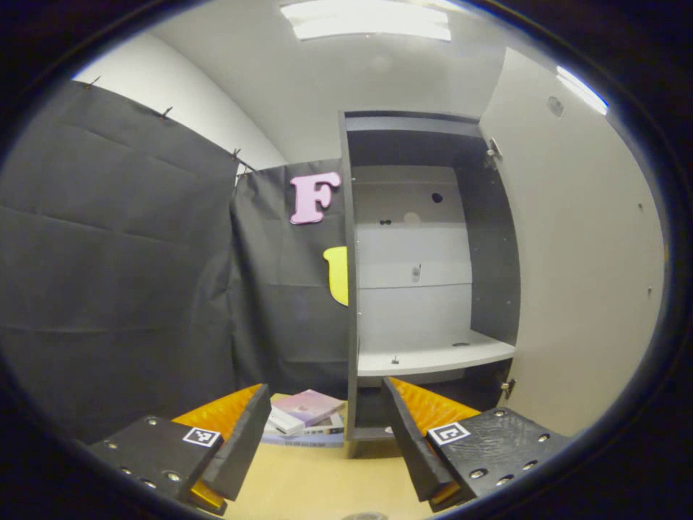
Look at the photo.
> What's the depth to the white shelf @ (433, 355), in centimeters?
48.2 cm.
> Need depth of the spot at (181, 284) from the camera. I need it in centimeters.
The spot at (181, 284) sits about 84.4 cm away.
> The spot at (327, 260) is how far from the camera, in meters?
I'd say 1.160 m.
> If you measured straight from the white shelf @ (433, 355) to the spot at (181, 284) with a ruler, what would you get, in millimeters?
~1029 mm
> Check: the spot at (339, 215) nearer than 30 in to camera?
no
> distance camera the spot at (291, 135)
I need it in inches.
I'd estimate 101.7 in.
